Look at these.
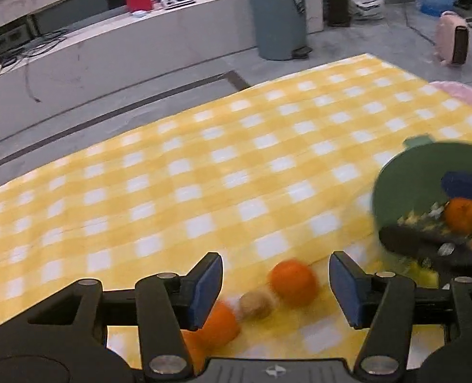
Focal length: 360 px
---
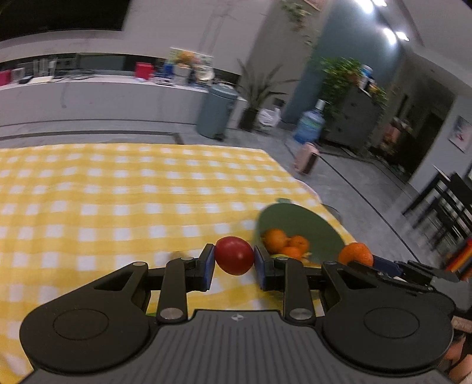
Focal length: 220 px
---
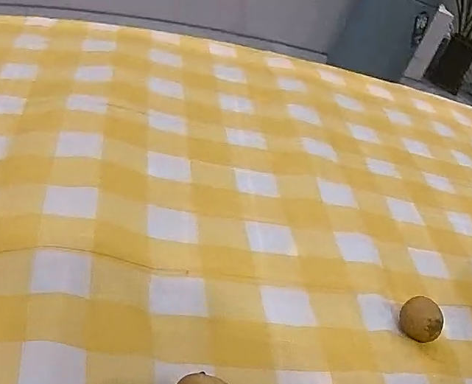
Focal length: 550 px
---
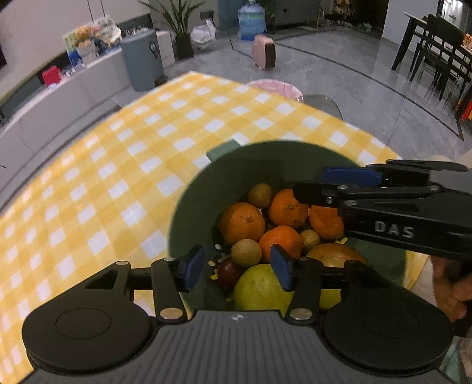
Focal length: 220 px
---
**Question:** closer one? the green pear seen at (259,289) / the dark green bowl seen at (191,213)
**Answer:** the green pear

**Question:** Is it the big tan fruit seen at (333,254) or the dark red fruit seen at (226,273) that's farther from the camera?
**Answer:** the dark red fruit

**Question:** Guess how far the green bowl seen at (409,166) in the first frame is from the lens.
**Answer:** 32.7 cm

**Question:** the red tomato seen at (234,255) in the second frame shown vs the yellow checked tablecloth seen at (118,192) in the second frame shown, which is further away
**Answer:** the yellow checked tablecloth

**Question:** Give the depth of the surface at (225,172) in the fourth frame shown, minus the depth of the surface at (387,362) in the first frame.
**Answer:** 14.9 cm

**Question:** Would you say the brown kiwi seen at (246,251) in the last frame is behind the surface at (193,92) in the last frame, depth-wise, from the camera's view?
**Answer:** no

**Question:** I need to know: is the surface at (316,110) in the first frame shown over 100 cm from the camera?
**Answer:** no

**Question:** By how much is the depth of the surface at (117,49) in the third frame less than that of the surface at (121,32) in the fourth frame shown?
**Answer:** 68.3 cm

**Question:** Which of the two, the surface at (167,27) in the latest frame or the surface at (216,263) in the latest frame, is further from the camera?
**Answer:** the surface at (167,27) in the latest frame

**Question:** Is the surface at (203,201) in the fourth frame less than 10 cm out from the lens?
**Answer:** no

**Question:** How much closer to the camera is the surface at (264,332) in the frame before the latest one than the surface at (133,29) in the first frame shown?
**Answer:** 120.9 cm

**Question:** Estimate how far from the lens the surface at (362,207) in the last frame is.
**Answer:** 9.9 cm

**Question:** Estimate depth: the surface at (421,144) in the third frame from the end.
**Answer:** 405.3 cm

